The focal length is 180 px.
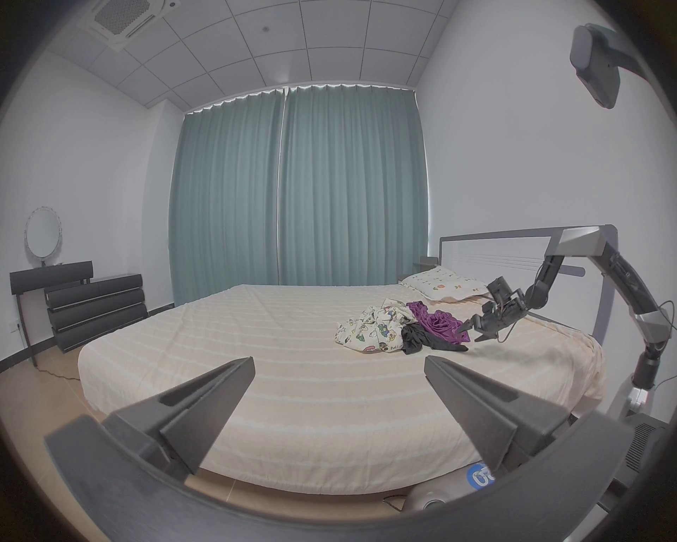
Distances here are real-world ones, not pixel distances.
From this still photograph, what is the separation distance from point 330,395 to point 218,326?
604 mm

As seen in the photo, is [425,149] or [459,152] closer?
[459,152]

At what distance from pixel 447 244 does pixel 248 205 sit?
83.32 inches

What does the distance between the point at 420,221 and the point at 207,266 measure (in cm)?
263.4

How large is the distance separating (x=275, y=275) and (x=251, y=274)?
0.30 metres

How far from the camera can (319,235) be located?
1.95 meters

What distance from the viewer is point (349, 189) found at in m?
1.89

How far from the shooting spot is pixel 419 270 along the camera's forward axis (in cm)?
196.6

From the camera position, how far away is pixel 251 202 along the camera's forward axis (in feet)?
6.27

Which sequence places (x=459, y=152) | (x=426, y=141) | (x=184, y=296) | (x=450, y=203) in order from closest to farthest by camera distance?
(x=459, y=152) < (x=450, y=203) < (x=426, y=141) < (x=184, y=296)

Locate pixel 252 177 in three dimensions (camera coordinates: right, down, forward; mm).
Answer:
(-982, -1080, 1869)

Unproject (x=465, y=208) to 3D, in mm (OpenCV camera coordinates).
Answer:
(1028, -499, 1241)

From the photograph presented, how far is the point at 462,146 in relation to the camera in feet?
3.77

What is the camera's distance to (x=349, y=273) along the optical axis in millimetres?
2003

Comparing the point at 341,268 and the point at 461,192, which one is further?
the point at 341,268

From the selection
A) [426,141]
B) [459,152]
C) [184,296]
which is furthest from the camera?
[184,296]

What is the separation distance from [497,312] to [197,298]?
9.323 feet

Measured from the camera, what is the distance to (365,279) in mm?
2009

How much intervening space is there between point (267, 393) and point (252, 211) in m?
2.00

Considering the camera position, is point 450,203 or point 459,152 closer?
point 459,152

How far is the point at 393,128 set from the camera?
70.35 inches

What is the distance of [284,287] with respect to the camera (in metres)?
1.58

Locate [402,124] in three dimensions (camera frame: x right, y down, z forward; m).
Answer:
(0.780, -1.755, 1.777)
